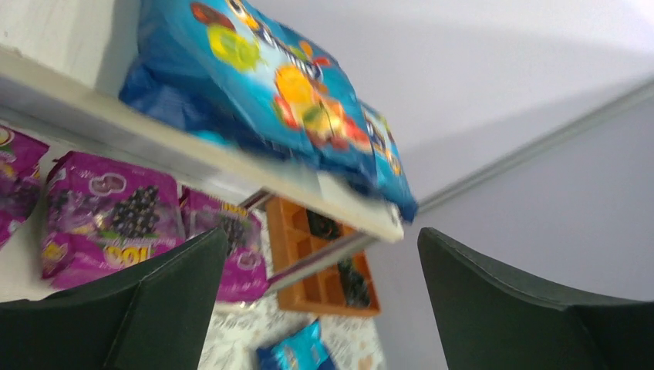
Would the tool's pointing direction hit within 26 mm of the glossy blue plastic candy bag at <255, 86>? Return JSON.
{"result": false}
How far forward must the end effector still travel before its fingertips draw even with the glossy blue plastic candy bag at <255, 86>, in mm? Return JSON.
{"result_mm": 102}
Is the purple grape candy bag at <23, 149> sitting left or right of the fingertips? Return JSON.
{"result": "left"}
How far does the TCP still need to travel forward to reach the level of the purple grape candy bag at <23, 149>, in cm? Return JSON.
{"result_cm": 16.0}
